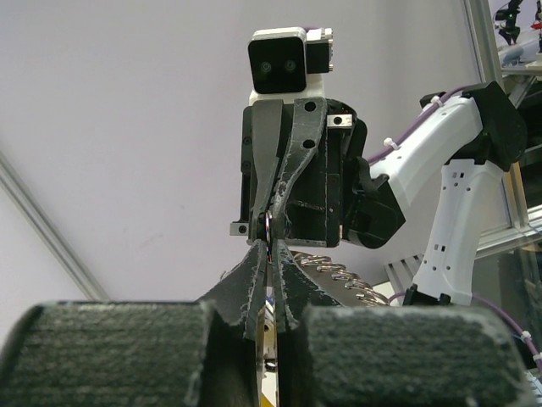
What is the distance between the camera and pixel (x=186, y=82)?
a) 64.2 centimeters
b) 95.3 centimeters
a

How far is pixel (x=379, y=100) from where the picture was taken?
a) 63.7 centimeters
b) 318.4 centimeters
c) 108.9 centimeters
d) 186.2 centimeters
a

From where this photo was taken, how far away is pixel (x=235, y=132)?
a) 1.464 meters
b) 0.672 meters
b

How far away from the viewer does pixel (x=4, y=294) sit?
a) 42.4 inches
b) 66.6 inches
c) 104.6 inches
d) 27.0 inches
d

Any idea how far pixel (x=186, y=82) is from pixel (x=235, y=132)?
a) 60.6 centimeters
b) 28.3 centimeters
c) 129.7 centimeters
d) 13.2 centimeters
d

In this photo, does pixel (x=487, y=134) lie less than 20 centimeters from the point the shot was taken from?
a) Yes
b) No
b

